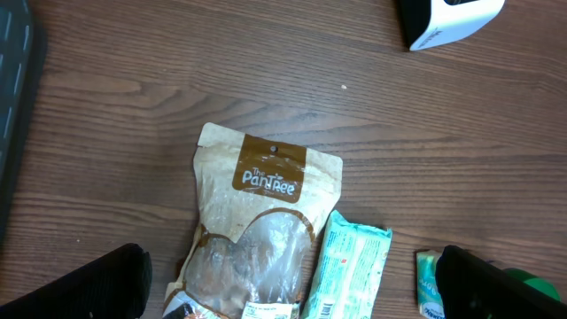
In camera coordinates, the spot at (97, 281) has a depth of 2.8 inches.
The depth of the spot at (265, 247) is 11.2 inches.
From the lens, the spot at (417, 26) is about 12.2 inches away.
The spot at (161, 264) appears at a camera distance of 11.7 inches.
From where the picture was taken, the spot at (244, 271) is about 10.9 inches away.
